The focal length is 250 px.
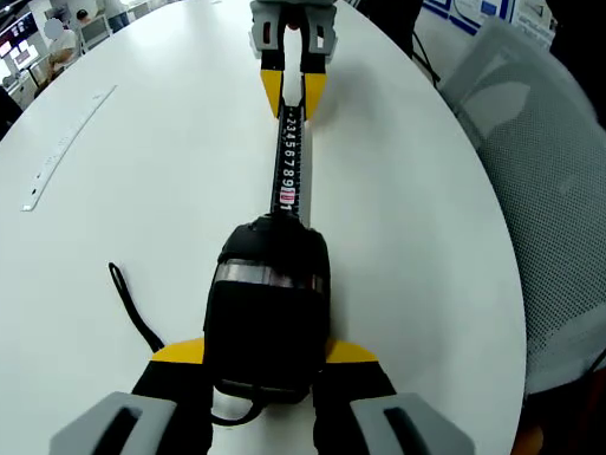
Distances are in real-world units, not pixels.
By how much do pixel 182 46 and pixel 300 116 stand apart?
53.4 centimetres

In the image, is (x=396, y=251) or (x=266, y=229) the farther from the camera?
(x=396, y=251)

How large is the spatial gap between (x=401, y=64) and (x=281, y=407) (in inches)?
20.75

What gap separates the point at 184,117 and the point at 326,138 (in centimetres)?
19.2

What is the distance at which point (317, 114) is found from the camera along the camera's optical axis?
0.278 meters

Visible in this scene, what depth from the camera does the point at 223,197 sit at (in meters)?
0.216

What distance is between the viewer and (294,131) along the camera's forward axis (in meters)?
0.228

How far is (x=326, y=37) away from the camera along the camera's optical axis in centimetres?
20.0

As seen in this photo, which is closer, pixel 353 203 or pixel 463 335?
pixel 463 335

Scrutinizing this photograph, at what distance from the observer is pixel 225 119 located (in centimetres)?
27.7

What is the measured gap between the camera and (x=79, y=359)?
13.1 centimetres

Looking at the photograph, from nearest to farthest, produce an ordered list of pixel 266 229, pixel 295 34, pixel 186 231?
pixel 266 229, pixel 186 231, pixel 295 34

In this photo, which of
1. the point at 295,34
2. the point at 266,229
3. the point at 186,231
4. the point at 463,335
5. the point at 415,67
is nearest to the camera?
the point at 266,229

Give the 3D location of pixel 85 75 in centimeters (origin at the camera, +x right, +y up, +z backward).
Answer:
(-74.8, 56.4, -51.1)

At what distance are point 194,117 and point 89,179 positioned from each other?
0.551 ft

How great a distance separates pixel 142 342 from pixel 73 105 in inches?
26.67

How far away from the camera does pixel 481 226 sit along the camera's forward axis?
20.3 centimetres

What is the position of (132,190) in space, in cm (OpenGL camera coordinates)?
(-18.2, 4.1, -22.4)

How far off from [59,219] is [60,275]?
9.1 cm

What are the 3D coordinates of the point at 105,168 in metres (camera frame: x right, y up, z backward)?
(-0.253, 0.080, -0.246)

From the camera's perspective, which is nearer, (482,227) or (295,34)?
(482,227)

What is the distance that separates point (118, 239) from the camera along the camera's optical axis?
194 millimetres

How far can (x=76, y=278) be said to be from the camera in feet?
0.559
